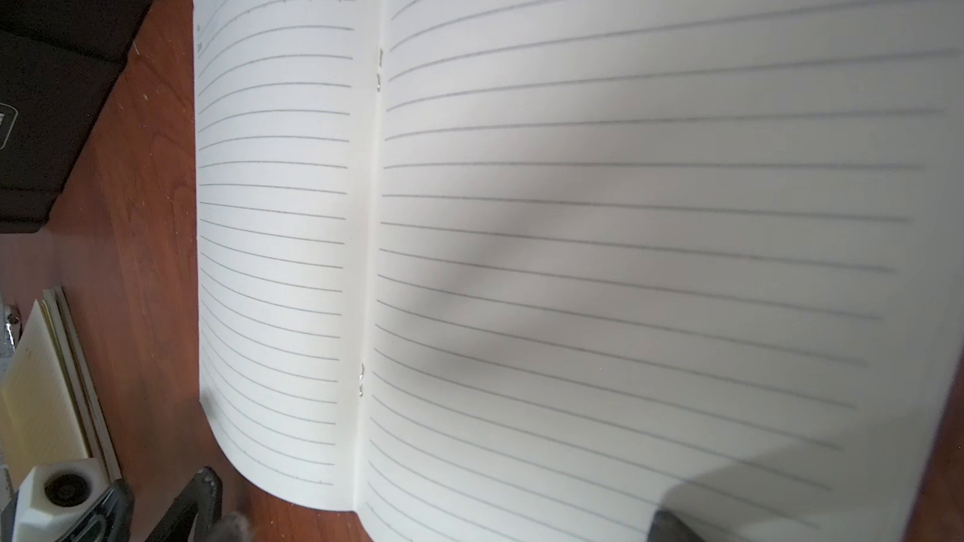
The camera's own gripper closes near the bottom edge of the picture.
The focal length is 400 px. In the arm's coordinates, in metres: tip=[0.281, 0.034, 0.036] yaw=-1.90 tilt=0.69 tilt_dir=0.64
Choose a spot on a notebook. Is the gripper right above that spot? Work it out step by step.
Notebook: at (601, 214)
Going straight down, the gripper lands at: (505, 486)
Gap right in the image ≈ 0.025 m
Gap up in the image ≈ 0.072 m
Image right, in the arm's axes = (cos(yaw), sin(yaw)) = (cos(-1.90), sin(-1.90)) = (-0.323, -0.946)
Image up, in the arm's axes = (-sin(yaw), cos(yaw)) = (0.946, -0.323)
Move = gap right × image right + gap up × image up = 0.025 × (-0.323, -0.946) + 0.072 × (0.946, -0.323) = (0.060, -0.047) m
New position = tip + move = (0.281, 0.034) + (0.060, -0.047) = (0.341, -0.013) m
Length of the move = √(0.060² + (-0.047)²) = 0.076 m
Lined up (within 0.02 m)? 0.076 ≥ 0.02, so no
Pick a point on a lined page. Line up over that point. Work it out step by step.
Lined page: at (285, 41)
Going straight down, the gripper lands at: (505, 486)
Gap right in the image ≈ -0.084 m
Gap up in the image ≈ 0.135 m
Image right, in the arm's axes = (cos(yaw), sin(yaw)) = (cos(-1.90), sin(-1.90)) = (-0.323, -0.946)
Image up, in the arm's axes = (-sin(yaw), cos(yaw)) = (0.946, -0.323)
Move = gap right × image right + gap up × image up = -0.084 × (-0.323, -0.946) + 0.135 × (0.946, -0.323) = (0.155, 0.036) m
New position = tip + move = (0.281, 0.034) + (0.155, 0.036) = (0.436, 0.070) m
Length of the move = √(0.155² + 0.036²) = 0.159 m
Already lined up (within 0.02 m)? 0.159 ≥ 0.02, so no
